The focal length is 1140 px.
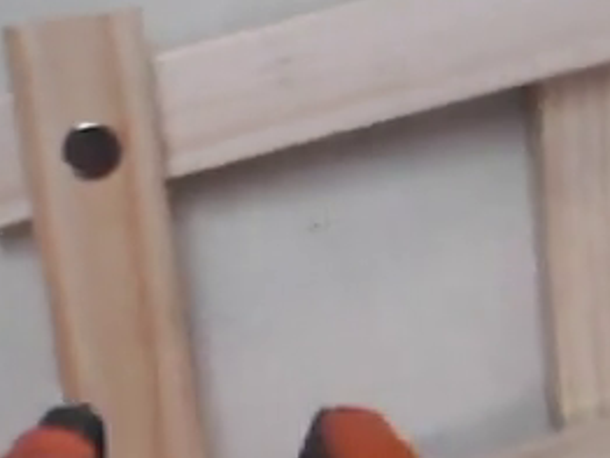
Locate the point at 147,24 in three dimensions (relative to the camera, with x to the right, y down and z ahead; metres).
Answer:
(-0.022, -0.029, 0.160)

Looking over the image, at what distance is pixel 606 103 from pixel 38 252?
0.086 m

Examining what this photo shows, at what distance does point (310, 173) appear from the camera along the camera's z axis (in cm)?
17.1

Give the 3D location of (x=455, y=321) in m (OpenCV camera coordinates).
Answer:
(0.023, 0.014, 0.181)

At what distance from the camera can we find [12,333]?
0.167 metres

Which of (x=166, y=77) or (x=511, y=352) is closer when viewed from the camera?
(x=166, y=77)

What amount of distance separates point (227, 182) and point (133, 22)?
3.0 cm

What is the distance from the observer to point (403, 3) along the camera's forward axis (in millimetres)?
155

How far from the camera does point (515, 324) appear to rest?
184 millimetres

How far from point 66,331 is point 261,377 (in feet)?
0.114

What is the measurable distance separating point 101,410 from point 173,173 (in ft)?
0.113

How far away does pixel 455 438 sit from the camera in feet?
0.604

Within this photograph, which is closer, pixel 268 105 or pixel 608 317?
pixel 268 105

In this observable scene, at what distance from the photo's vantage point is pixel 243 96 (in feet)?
0.505

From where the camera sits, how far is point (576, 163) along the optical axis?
0.574 feet

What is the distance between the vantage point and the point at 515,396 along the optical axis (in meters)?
0.185

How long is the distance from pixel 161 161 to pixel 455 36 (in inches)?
1.71

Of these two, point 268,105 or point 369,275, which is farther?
point 369,275

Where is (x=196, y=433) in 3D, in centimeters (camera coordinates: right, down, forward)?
(-1.5, 2.9, 16.3)

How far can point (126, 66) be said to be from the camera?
0.149 m

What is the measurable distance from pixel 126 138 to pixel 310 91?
2.6 cm
